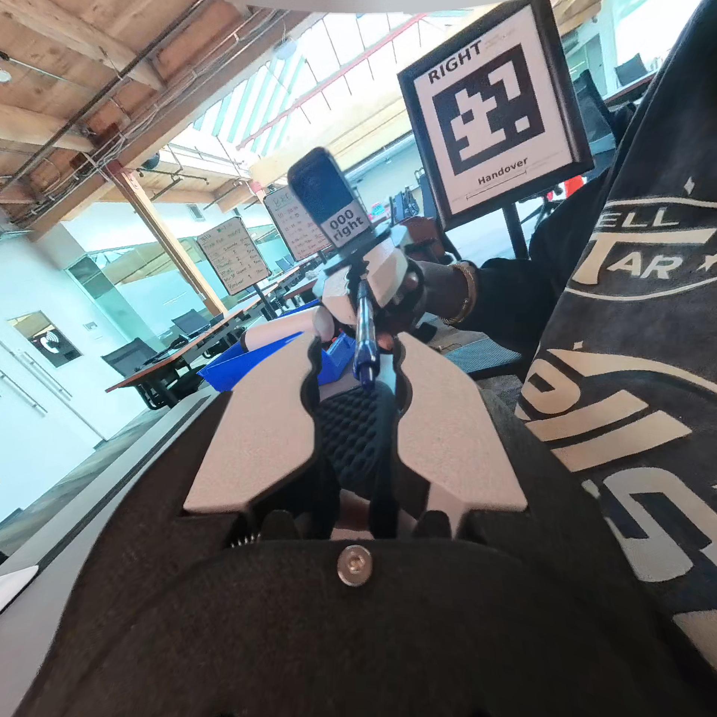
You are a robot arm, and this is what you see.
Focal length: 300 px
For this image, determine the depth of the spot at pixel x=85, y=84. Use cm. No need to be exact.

Roughly 324 cm.

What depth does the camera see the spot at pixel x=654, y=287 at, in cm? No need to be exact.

Roughly 17 cm.

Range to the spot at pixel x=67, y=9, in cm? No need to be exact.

Roughly 252 cm.

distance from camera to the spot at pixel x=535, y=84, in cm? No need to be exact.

Roughly 49 cm.

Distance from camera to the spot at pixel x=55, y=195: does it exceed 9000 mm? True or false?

False.

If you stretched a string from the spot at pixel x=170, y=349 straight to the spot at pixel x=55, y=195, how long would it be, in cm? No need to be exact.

Roughly 359 cm.

